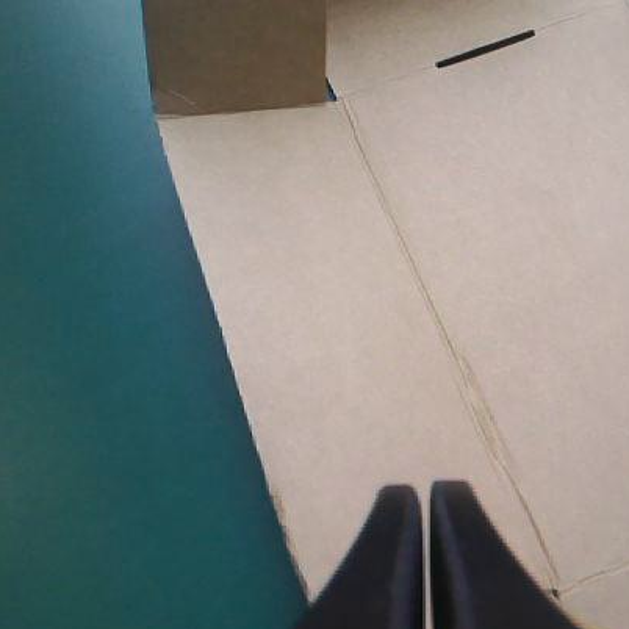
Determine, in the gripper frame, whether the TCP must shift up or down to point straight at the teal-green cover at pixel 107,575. Down.
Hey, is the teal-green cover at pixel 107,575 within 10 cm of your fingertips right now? No.
